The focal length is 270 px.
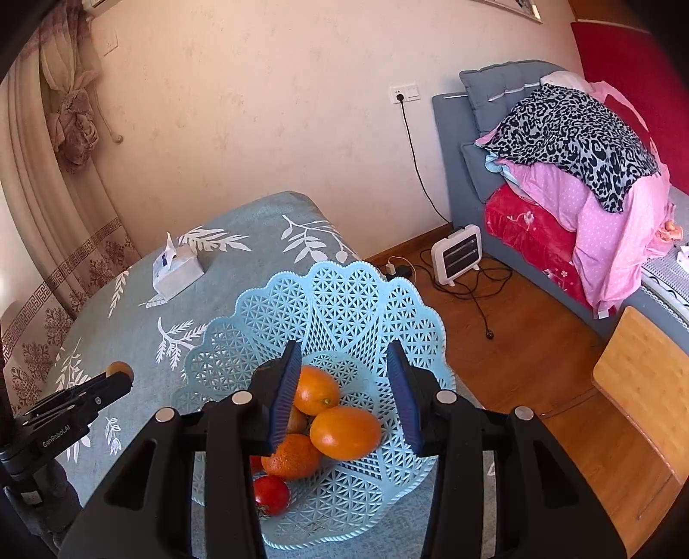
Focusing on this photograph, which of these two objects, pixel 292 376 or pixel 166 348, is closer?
pixel 292 376

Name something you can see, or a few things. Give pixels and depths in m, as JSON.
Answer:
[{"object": "oranges", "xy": [345, 432], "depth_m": 0.138}, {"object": "basket", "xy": [345, 296], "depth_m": 0.223}, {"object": "small heater", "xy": [457, 255], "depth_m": 1.209}, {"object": "kiwi", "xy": [120, 370], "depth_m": 0.150}]

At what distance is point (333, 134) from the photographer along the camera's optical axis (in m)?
1.106

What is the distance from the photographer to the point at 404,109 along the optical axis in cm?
112.6

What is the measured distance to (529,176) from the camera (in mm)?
868

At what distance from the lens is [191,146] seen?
91.8 centimetres

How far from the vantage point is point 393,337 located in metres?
0.188

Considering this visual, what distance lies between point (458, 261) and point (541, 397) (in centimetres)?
76.2

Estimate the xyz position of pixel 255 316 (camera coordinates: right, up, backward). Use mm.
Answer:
(-81, -32, -240)

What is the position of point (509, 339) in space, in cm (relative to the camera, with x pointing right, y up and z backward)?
(70.3, -24.2, -92.7)

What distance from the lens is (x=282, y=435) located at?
76mm

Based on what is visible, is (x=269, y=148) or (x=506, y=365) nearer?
(x=506, y=365)

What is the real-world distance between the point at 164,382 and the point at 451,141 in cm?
151.3

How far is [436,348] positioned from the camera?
0.467 ft

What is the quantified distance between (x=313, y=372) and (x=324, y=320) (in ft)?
0.215

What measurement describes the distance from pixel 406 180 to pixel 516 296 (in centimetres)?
83.5

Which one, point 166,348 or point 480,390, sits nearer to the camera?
point 166,348

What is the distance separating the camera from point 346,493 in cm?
12.1
